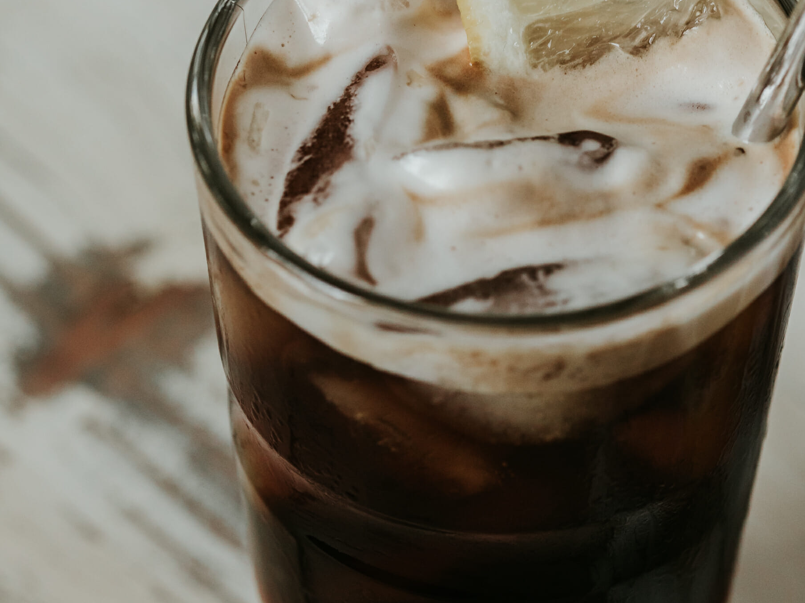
What's the spatial distance between the tall drinking glass located at column 488, row 519 and the iced coffee drink located at column 527, row 295 in meters? Format: JSON

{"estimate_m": 0.035}

